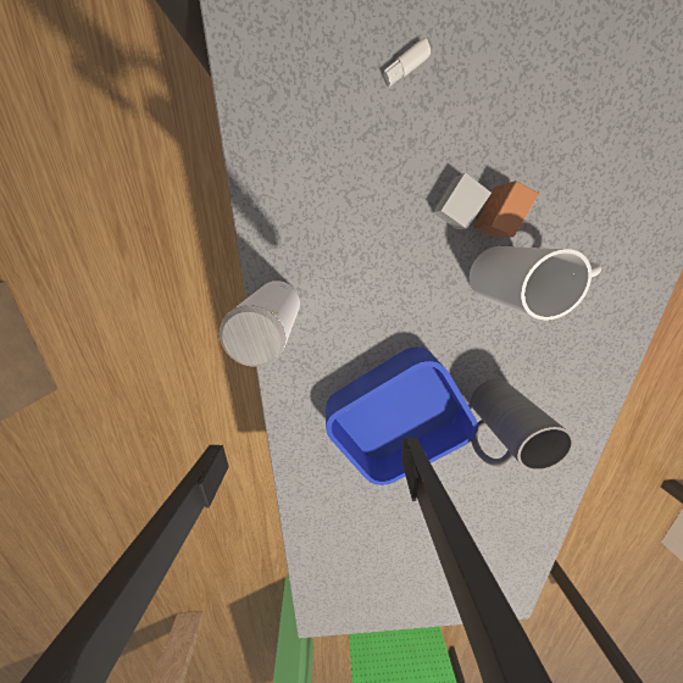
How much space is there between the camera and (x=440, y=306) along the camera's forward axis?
13.81 inches

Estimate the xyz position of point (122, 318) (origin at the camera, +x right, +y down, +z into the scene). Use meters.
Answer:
(-0.819, -0.084, 0.993)

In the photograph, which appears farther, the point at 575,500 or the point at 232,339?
the point at 575,500

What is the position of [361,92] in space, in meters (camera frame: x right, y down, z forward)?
(0.020, -0.249, 0.265)

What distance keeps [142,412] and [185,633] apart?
152.7cm

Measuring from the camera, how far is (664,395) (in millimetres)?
1262

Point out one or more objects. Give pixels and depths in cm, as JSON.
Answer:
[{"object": "block", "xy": [461, 201], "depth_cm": 28.3}, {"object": "plug", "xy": [407, 61], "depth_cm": 24.9}, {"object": "tray", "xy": [399, 415], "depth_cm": 40.8}, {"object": "can", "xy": [260, 325], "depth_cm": 20.8}, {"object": "mug", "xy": [544, 284], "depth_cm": 29.6}]

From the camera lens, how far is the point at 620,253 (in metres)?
0.337

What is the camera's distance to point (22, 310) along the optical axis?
962mm

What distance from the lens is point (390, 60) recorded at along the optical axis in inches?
10.12

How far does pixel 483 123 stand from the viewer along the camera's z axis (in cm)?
28.0

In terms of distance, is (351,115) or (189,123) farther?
(189,123)

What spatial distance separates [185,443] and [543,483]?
1.321 metres

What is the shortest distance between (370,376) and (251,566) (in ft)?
6.037

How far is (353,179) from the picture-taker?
11.50 inches

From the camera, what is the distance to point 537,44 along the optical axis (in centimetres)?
25.8

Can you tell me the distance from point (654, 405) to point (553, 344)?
153.6 centimetres

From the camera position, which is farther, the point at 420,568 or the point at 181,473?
the point at 181,473
